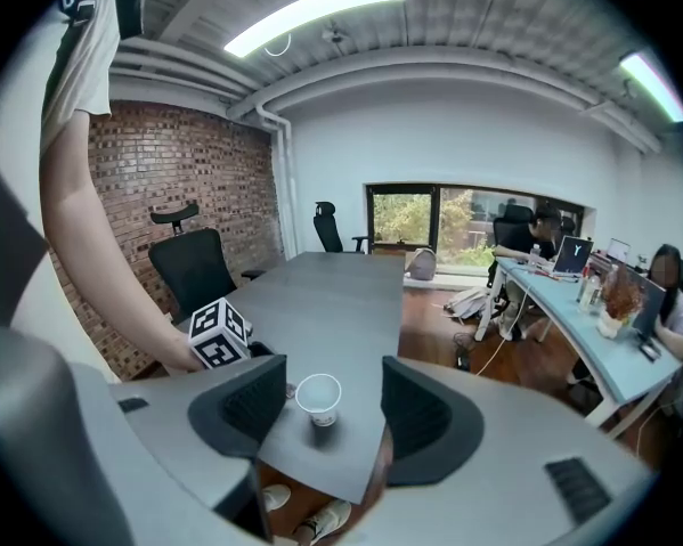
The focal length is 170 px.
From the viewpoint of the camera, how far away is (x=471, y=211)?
1.848m

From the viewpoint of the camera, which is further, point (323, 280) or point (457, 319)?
point (457, 319)

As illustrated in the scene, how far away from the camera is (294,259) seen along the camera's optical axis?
3.947ft

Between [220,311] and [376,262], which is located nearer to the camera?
[220,311]

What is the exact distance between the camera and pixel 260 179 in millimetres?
2021

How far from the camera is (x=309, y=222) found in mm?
2366

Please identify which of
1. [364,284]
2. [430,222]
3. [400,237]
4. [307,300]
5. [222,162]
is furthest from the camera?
[400,237]

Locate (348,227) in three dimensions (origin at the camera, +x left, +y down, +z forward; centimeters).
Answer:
(-9.3, -61.1, 226.0)

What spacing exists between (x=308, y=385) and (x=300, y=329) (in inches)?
10.23

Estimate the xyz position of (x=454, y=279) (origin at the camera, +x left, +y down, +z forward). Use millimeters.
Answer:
(-1515, 92, 2094)

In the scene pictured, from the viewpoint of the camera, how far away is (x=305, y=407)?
0.839 ft

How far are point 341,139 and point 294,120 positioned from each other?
77.0cm

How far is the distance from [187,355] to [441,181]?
2.374m

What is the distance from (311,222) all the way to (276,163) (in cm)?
103.4

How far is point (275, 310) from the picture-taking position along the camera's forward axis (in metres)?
0.624

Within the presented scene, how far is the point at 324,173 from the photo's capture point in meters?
2.039

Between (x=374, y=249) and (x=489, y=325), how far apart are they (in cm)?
163.2

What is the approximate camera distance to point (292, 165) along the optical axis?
1.974 metres

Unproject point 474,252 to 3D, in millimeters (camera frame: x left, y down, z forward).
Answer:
(-1829, -278, 2034)

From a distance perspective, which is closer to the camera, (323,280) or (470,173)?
(323,280)

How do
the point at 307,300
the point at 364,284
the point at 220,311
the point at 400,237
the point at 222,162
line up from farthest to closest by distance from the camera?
1. the point at 400,237
2. the point at 222,162
3. the point at 364,284
4. the point at 307,300
5. the point at 220,311

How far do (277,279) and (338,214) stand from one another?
62.48 inches

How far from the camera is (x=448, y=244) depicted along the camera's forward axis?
6.914 ft
